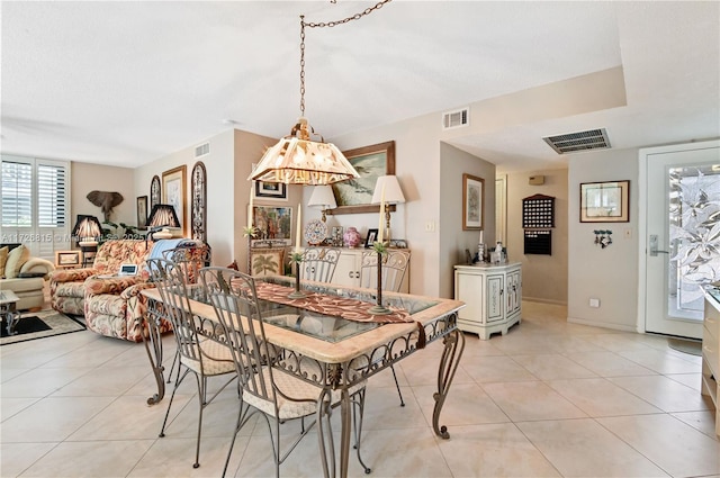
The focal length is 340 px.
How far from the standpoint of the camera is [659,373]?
267 cm

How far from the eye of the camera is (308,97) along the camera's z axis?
323cm

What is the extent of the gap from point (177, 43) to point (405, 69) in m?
1.65

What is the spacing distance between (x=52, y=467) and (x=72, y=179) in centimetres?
620

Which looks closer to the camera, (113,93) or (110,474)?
(110,474)

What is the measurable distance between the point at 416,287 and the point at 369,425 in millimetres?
1937

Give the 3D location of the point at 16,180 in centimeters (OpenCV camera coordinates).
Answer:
(-562, -96, 554)

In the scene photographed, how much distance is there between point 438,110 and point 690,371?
3141 millimetres

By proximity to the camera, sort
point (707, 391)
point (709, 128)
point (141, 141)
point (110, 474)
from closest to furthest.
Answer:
point (110, 474) < point (707, 391) < point (709, 128) < point (141, 141)

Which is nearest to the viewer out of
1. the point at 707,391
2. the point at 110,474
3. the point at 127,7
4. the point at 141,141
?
the point at 110,474

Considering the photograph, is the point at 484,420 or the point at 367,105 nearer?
the point at 484,420

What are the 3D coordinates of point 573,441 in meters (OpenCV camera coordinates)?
(1.15, 1.10, 1.83)

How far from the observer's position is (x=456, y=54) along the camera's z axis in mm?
2451

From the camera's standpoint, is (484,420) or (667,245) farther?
(667,245)

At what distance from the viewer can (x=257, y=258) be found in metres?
4.35

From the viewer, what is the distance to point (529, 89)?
9.87 ft

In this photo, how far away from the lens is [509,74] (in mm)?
2758

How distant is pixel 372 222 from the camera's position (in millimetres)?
4219

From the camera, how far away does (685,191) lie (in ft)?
11.4

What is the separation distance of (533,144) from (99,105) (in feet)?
15.0

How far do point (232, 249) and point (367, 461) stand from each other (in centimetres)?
322

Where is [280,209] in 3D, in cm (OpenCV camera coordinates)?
(-111, -41, 475)

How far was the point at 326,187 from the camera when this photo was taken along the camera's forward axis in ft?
14.5
